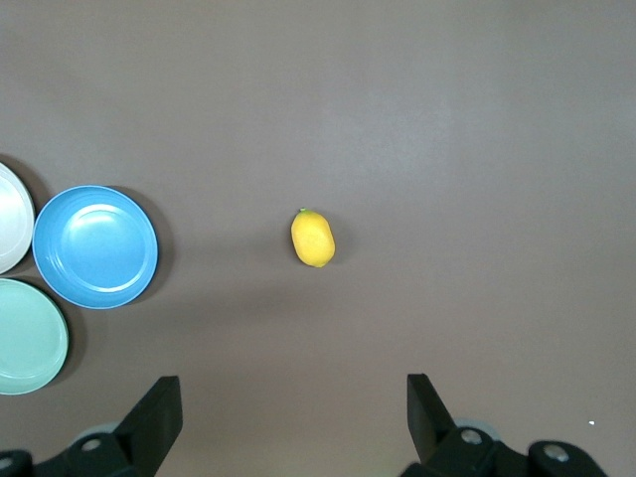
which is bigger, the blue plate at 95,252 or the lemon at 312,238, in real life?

blue plate

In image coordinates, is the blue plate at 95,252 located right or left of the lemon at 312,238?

left

